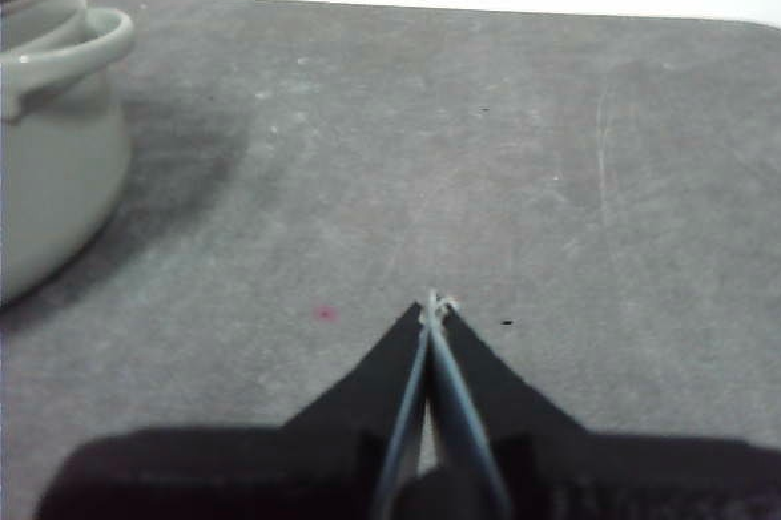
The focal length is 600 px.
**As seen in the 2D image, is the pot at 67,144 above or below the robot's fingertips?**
above

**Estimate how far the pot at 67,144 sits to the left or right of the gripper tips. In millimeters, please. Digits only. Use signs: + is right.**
-167

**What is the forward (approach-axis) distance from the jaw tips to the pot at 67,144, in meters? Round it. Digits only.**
0.15

